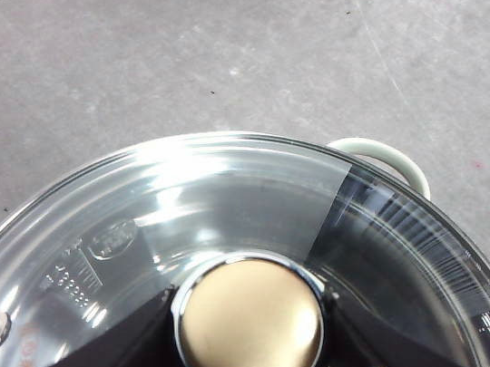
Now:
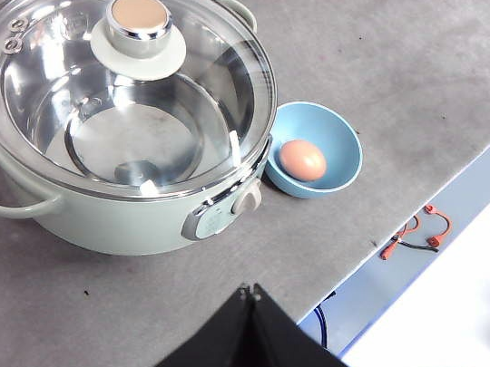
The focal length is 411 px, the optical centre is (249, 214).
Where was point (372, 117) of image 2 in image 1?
out of view
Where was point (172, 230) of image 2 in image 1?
out of view
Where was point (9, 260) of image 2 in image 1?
out of view
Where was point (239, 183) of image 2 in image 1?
out of view
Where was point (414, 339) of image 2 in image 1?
out of view
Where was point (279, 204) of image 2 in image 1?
out of view
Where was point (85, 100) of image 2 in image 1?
hidden
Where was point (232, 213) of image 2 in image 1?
out of view
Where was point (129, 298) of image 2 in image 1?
out of view
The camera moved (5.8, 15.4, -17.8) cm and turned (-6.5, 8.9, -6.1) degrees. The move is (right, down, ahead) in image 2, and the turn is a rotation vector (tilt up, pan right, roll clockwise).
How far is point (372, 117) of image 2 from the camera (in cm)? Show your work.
In image 1: out of view, so can't triangulate
Depth by eye ~ 57.3 cm
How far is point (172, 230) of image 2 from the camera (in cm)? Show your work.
In image 1: out of view, so can't triangulate
Depth by eye ~ 34.3 cm
